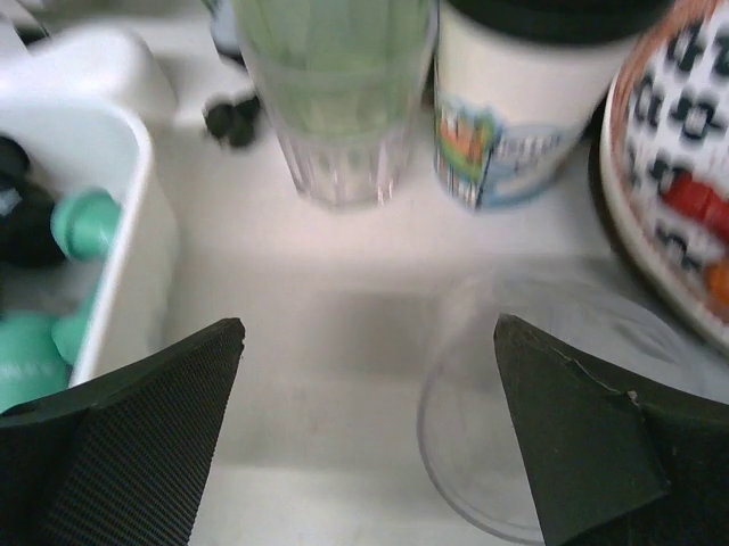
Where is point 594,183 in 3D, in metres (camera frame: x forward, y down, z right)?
(0.244, -0.051, 0.124)

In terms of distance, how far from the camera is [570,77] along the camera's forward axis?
0.534 ft

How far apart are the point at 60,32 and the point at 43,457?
0.371 m

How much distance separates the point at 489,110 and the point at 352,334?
0.374 ft

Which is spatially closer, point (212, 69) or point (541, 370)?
point (541, 370)

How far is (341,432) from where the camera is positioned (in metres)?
0.186

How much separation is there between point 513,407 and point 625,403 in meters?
0.059

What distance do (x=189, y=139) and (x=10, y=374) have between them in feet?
0.524

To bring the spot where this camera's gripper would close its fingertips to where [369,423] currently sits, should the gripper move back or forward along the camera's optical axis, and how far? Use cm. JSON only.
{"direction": "forward", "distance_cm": 3.9}

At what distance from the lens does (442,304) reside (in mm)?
213

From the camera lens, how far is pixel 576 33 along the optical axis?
0.144 meters

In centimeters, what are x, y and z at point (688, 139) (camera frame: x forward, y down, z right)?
(21.0, -6.5, 15.3)

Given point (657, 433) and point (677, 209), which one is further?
point (677, 209)

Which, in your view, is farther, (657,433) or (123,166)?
(123,166)

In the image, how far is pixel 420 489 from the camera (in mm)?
175

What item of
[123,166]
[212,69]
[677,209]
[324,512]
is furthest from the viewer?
[212,69]

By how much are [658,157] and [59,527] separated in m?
0.246

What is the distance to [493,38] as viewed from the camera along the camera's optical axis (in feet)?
0.511

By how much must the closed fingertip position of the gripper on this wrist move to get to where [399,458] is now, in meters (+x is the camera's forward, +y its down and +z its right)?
(0.032, 0.056, 0.018)

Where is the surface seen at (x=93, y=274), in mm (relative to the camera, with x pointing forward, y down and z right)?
(222, -1, -137)

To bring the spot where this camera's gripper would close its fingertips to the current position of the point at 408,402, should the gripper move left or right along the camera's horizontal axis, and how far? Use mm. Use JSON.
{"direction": "right", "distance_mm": 23}

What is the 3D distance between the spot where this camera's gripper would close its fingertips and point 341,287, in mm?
72

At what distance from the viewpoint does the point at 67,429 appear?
0.067 metres

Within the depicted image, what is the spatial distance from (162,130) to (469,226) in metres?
0.195

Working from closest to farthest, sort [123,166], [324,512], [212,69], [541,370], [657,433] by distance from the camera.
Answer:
[657,433], [541,370], [324,512], [123,166], [212,69]

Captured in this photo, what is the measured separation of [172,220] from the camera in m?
0.216

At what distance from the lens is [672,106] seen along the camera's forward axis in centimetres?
21.1
